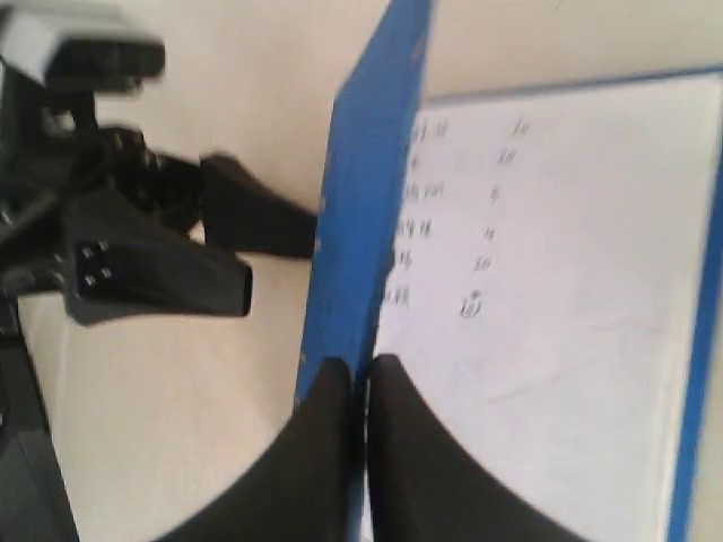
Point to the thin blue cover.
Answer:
(367,192)

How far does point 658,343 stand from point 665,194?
4.7cm

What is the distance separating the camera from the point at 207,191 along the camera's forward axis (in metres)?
0.291

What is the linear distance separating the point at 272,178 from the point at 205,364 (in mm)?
129

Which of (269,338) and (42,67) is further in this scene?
(269,338)

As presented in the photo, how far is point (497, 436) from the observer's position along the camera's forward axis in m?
0.209

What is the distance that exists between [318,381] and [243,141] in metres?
0.278

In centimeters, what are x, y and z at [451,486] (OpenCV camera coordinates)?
(1.2, 3.0, 7.0)

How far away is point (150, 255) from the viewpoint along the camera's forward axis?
0.204 m

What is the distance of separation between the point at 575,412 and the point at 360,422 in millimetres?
120

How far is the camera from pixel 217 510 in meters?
0.065

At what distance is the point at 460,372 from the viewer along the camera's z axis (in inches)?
8.79

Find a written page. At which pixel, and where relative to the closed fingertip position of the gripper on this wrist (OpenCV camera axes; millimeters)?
(542, 283), offset (67, -19, 82)

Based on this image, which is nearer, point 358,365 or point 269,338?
point 358,365

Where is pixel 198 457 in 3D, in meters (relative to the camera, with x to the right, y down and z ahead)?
(-0.101, 0.132, 0.353)

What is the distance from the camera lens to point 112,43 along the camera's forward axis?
22.7 centimetres

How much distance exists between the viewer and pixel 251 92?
0.357 m

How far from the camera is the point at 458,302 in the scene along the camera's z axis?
0.747 ft

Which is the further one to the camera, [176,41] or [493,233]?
[176,41]
